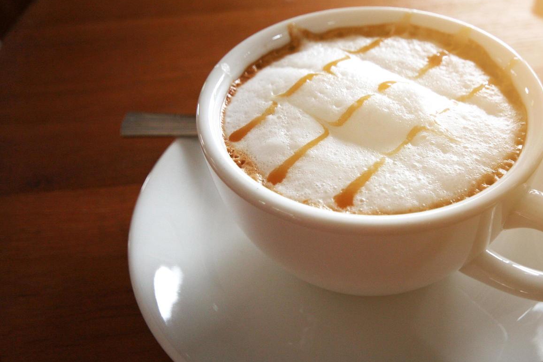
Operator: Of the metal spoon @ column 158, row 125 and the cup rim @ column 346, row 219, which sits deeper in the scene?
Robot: metal spoon
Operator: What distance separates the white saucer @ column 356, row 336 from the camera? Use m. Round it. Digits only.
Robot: 0.21
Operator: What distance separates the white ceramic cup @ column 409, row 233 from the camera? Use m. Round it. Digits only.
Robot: 0.19
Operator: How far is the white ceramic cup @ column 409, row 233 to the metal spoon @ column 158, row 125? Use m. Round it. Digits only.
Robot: 0.13
